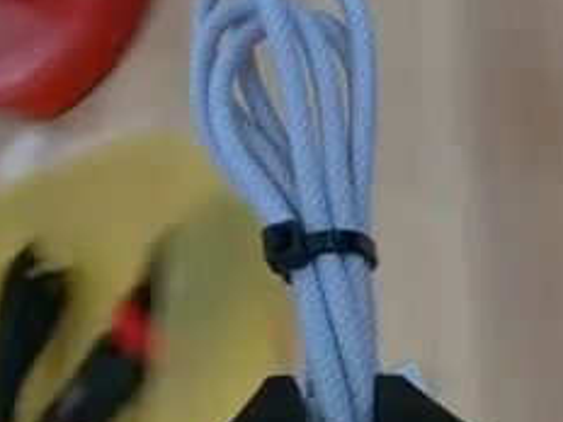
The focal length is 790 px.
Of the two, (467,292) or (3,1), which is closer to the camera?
(467,292)

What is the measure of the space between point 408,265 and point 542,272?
0.05m

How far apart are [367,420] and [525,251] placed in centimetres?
16.8

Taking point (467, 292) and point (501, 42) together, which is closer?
point (467, 292)

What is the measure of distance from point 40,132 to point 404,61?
0.23 m

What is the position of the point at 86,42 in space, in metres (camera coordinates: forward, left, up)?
(0.406, 0.099, 0.085)

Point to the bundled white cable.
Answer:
[299,151]

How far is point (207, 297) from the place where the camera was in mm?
268

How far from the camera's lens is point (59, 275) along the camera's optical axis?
369 millimetres

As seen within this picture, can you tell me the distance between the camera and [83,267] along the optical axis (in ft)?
1.22

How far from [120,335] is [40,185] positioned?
70mm

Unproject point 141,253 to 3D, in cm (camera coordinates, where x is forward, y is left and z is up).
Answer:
(35.0, 6.2, -1.9)

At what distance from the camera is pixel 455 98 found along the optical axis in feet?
0.92

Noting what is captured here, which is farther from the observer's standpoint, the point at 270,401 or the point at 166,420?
the point at 166,420

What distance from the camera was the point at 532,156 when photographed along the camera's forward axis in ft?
0.84

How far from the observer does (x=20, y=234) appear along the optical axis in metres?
0.36

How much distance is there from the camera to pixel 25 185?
319mm

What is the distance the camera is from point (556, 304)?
234mm
